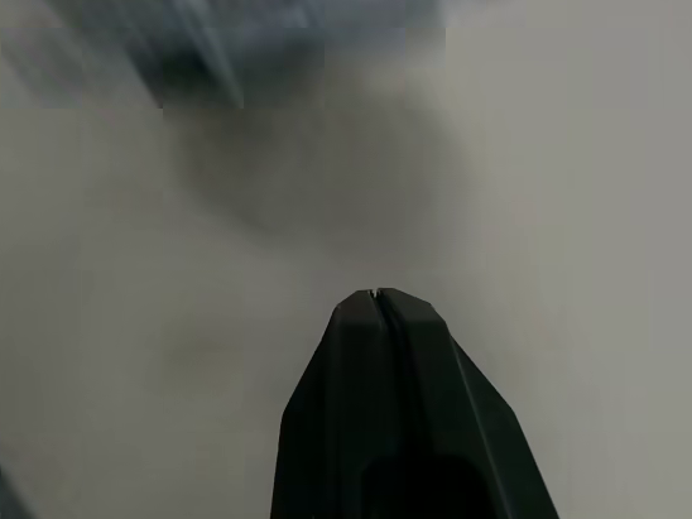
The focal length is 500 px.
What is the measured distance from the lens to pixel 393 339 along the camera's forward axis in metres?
0.075

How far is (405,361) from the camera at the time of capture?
0.230 feet

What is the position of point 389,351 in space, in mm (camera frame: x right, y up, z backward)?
(6, -13, -73)

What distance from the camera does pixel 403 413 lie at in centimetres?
6.5

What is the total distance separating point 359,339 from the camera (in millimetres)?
74

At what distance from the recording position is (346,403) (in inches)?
2.51

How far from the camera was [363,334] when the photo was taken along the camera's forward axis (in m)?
0.075

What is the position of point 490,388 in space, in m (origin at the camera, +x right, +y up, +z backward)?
(0.020, -0.018, -0.069)

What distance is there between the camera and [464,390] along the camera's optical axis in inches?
2.64

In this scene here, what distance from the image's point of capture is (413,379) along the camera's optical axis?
67 millimetres

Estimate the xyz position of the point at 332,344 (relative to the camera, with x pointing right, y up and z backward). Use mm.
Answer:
(-2, -12, -74)

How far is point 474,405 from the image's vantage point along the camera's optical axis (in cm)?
6.6
